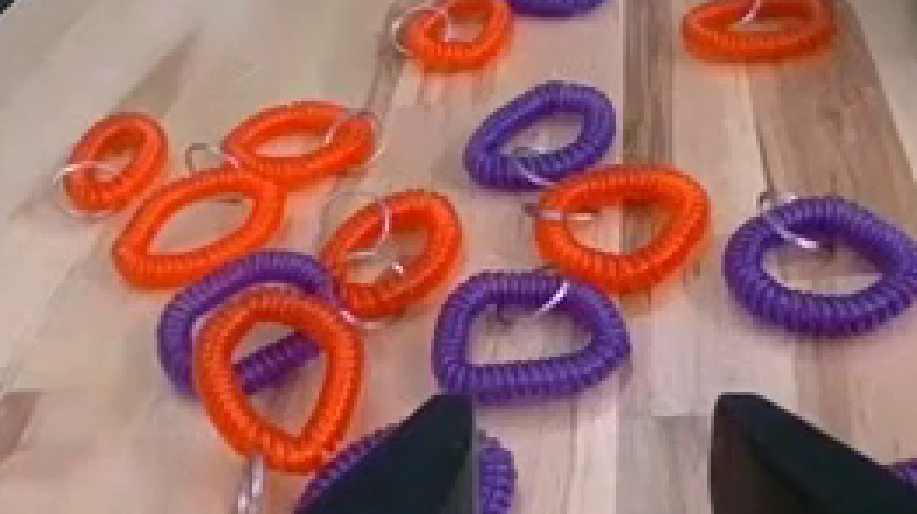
| camera range to the purple spring keychain seen at (x=806, y=222) | 324 millimetres |
| camera range to the orange keychain seen at (x=617, y=187) | 351 millimetres |
| the orange keychain seen at (x=617, y=187) width estimate | 49 millimetres |
